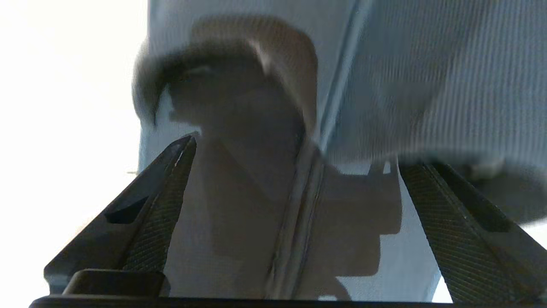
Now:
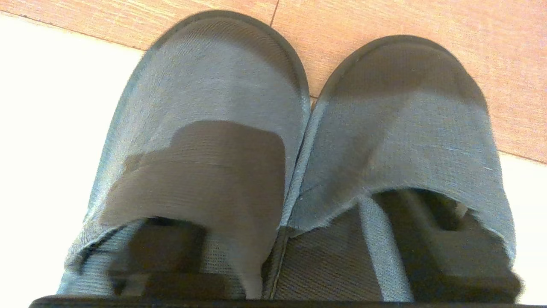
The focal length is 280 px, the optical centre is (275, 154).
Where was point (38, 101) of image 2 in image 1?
out of view
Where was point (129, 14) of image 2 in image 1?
out of view
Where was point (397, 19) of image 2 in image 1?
out of view
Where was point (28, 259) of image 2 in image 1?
[107, 65]
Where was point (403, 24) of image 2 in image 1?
out of view
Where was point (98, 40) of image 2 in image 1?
out of view
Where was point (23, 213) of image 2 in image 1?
[92, 24]
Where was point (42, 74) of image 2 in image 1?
out of view
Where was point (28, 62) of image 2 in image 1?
out of view
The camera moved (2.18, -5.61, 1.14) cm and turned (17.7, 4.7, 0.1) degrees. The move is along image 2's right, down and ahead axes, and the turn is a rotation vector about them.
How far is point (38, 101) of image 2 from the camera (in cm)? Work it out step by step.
Same point in image 1: out of view, so can't triangulate
Depth by eye: about 17.2 cm
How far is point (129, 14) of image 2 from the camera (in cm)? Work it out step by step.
Same point in image 1: out of view, so can't triangulate
Depth by eye: about 19.9 cm
